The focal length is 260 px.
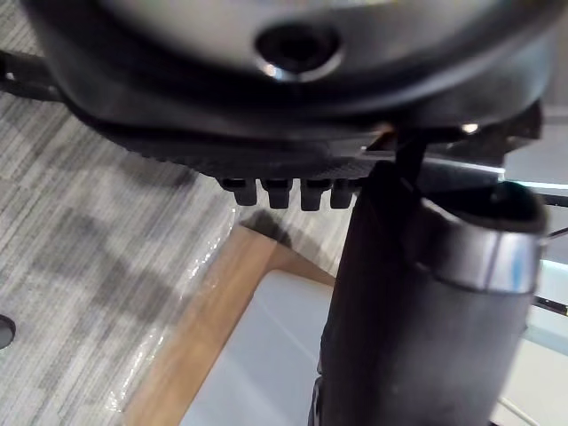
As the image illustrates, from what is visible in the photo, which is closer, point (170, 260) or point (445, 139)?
point (445, 139)

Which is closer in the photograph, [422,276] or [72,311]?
[422,276]

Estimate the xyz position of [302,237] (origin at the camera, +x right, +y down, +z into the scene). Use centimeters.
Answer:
(2.3, 3.4, 93.0)

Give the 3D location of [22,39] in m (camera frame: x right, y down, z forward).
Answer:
(-0.461, -0.319, 0.425)

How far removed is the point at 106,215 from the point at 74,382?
0.394 metres

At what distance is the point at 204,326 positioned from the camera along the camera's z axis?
0.636 m

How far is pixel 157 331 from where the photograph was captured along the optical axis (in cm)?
68.5

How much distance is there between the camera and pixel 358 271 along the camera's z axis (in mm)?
61

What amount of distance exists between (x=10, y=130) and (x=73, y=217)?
17.5 centimetres

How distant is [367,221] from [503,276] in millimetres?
26

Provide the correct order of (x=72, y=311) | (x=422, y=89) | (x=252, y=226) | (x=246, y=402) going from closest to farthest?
(x=422, y=89), (x=246, y=402), (x=72, y=311), (x=252, y=226)

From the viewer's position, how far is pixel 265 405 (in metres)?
0.425

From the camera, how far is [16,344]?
510 millimetres

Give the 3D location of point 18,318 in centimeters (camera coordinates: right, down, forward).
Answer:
(-53.9, 17.5, 50.3)

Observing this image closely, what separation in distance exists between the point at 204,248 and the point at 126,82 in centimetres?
70.5

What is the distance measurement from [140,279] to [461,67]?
0.719m

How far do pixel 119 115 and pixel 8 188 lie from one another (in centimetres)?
62.6

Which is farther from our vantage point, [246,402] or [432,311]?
[246,402]

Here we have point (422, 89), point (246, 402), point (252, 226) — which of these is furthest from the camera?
point (252, 226)

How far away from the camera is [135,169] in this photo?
56.6 centimetres

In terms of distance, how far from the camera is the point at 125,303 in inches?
24.32

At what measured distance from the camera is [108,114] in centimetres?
4.8

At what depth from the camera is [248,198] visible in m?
0.118
